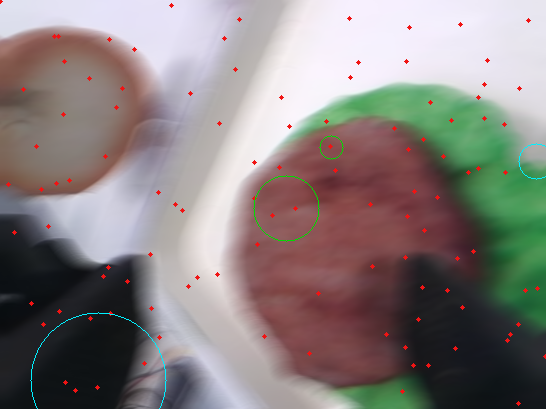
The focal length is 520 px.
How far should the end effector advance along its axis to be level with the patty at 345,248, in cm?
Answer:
Around 4.4 cm.
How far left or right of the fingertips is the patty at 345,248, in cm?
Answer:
Right 2.4 cm.
